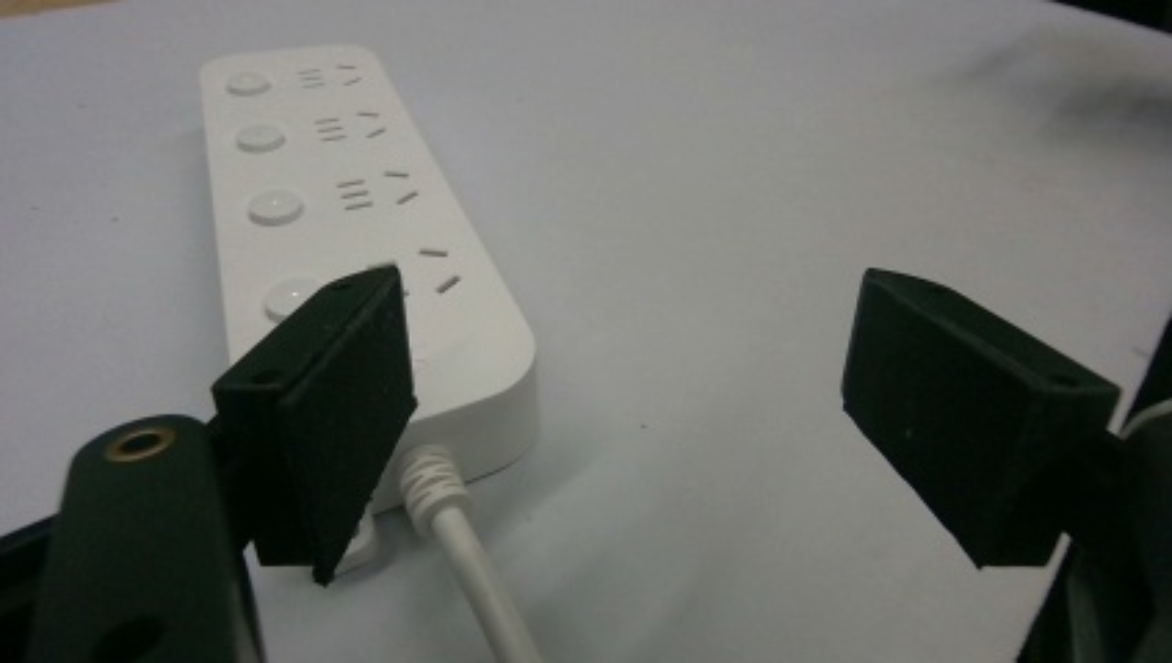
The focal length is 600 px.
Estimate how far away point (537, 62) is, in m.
0.336
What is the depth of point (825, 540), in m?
0.148
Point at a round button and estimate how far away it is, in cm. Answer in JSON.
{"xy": [275, 208], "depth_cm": 17.1}
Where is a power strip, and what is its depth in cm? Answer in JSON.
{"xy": [335, 200], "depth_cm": 17.9}
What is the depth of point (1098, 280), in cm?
23.0
